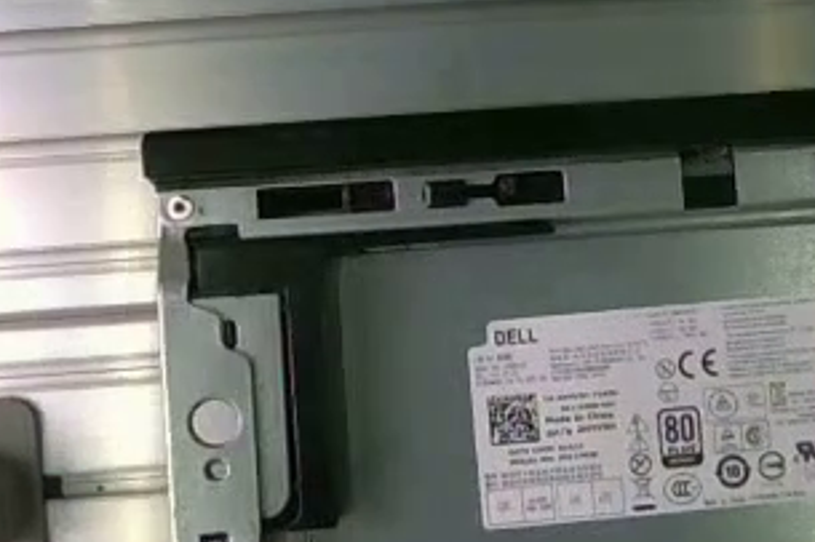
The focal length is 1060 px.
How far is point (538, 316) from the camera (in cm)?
21.7
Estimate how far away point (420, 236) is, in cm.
21.3
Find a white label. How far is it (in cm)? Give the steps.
Position in the image: (666, 409)
Opposite edges: (650, 309), (668, 511)
Span in the image = √((668 - 650)² + (511 - 309)²) = 203 px
Real span ≈ 4.2 cm
Distance = focal length × real span / span in the image = 1060 × 4.2 / 203 = 21.9 cm
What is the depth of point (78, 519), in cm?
36.9
